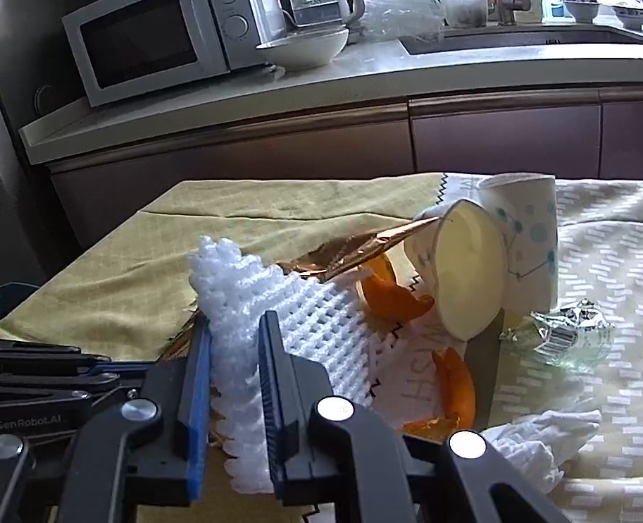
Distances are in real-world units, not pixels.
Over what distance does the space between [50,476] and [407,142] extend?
65.5 cm

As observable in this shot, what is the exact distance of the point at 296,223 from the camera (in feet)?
1.41

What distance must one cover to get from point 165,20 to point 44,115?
348mm

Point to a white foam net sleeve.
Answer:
(317, 326)

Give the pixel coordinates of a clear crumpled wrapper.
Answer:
[573, 335]

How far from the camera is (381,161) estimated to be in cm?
67.2

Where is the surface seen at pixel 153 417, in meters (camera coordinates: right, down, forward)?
(-0.031, 0.030, 0.074)

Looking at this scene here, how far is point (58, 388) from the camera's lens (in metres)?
0.14

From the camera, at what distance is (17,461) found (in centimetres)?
5.5

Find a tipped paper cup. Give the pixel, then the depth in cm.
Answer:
(467,271), 24.7 cm

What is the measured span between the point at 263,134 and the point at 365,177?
0.18m

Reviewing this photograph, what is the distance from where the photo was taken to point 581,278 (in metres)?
0.28

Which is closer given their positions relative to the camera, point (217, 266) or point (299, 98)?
point (217, 266)

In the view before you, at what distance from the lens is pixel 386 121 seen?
25.01 inches

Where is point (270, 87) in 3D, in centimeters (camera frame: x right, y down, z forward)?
(-7.6, -27.9, 65.1)

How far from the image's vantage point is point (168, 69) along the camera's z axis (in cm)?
80.3

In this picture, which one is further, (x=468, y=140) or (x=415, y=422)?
(x=468, y=140)

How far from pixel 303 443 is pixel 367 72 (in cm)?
62.6

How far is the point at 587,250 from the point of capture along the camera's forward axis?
0.31 meters

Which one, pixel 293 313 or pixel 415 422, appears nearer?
pixel 293 313
